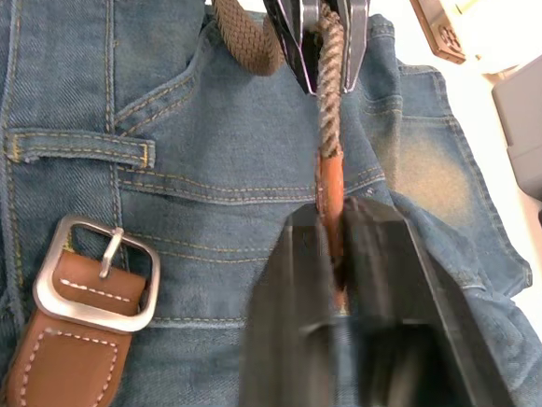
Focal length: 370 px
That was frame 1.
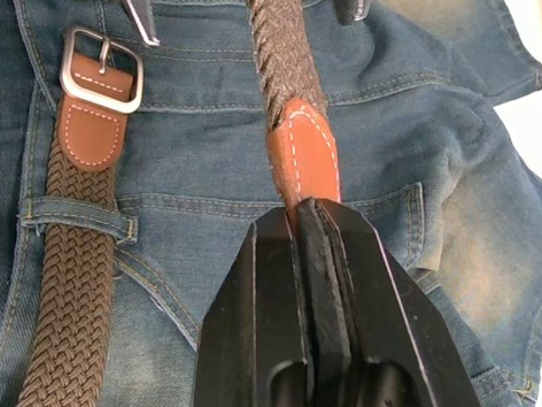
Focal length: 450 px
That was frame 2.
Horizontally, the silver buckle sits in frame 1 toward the left.
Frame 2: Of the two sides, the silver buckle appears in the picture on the left.
